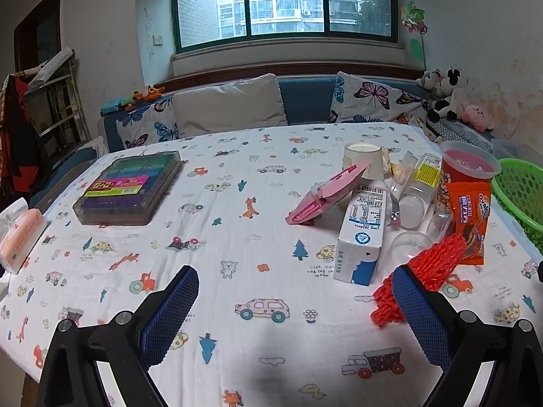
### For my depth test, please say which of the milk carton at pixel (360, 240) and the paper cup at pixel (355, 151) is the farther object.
paper cup

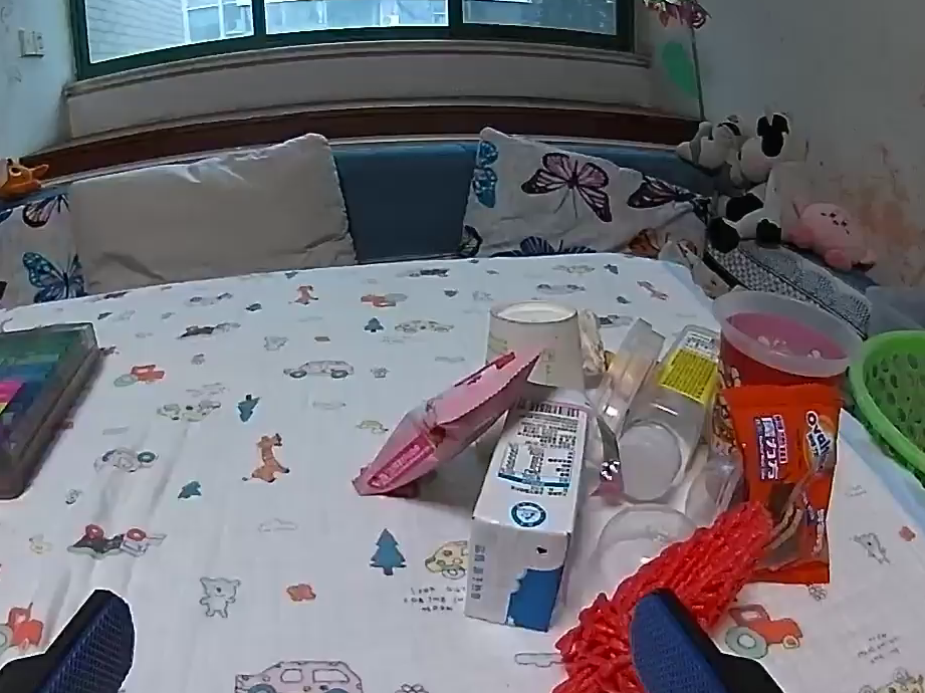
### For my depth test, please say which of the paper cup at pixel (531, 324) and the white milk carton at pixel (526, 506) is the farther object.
paper cup

